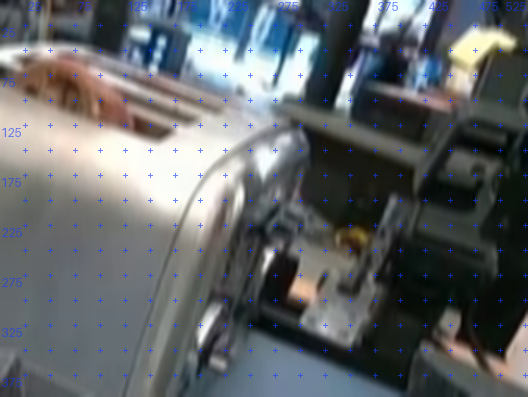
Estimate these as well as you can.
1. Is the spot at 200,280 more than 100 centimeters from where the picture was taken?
no
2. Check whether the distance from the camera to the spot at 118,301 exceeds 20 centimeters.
yes
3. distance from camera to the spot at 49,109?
46.7 centimeters
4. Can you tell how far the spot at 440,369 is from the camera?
10.0 centimeters
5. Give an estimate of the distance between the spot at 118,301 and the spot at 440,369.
36.8 centimeters
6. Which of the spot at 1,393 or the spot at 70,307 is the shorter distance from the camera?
the spot at 1,393
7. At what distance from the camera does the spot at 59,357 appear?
46.5 centimeters
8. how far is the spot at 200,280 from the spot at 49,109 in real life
13.9 centimeters
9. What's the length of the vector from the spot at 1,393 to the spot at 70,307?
38.3 centimeters
